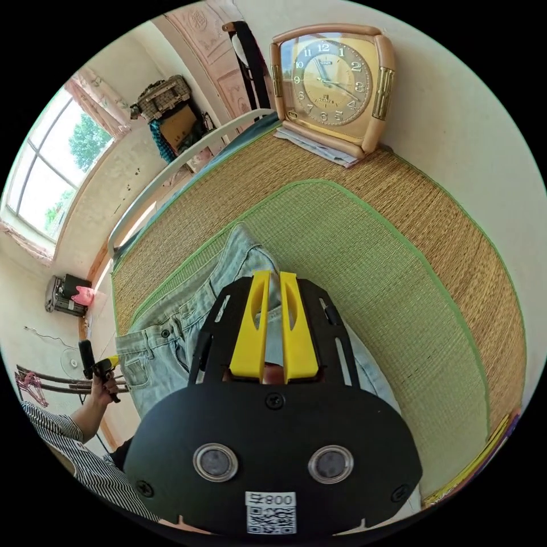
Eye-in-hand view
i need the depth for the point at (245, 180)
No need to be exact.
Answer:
The distance between the lens and the point at (245, 180) is 34 cm.
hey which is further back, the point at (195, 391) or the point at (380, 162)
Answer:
Of the point at (195, 391) and the point at (380, 162), the more distant from the viewpoint is the point at (380, 162).
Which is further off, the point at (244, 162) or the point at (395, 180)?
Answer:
Looking at the point at (244, 162) and the point at (395, 180), the one further back is the point at (244, 162).
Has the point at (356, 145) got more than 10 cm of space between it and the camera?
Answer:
yep
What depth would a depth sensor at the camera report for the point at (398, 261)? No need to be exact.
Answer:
The z-distance from the camera to the point at (398, 261) is 20 cm.
